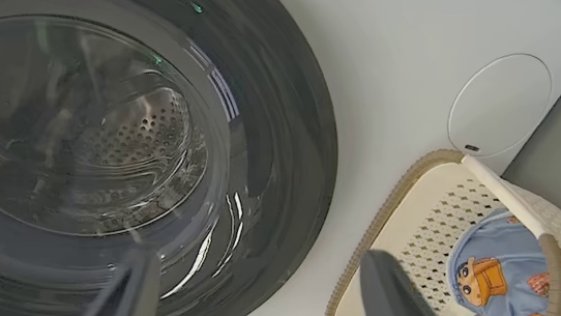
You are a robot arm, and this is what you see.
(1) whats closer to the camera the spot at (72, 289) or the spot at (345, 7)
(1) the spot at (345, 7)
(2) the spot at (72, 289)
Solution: 1
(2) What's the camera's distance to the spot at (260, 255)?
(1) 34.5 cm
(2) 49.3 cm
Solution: 2
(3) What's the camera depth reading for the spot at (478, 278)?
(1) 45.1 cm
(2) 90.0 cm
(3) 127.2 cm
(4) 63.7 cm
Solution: 1
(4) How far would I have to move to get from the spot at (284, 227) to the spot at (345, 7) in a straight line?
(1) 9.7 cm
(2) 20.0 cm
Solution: 2
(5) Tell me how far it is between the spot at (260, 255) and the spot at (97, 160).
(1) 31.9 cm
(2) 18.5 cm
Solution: 2
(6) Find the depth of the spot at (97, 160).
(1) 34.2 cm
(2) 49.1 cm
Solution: 2
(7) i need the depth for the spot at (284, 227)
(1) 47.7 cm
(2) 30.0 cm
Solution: 1
